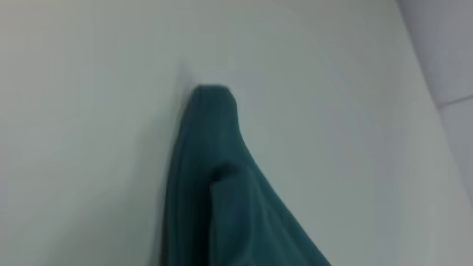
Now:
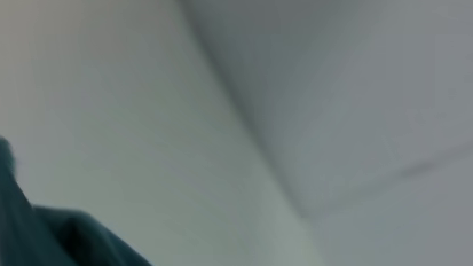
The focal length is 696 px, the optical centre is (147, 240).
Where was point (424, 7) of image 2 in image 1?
out of view
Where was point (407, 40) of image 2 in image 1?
out of view
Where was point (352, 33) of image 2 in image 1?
out of view
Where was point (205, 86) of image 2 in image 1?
out of view
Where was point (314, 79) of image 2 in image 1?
out of view
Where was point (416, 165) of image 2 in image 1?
out of view
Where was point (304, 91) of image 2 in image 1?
out of view
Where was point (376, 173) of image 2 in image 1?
out of view
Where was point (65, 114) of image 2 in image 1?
out of view
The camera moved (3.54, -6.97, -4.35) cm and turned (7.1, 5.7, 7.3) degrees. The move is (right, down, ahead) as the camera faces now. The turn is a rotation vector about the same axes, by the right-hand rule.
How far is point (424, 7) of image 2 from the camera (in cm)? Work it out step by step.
In image 1: out of view, so can't triangulate
Estimated depth ≈ 82.8 cm
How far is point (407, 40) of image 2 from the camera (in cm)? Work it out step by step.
In image 1: out of view, so can't triangulate
Estimated depth ≈ 85.2 cm
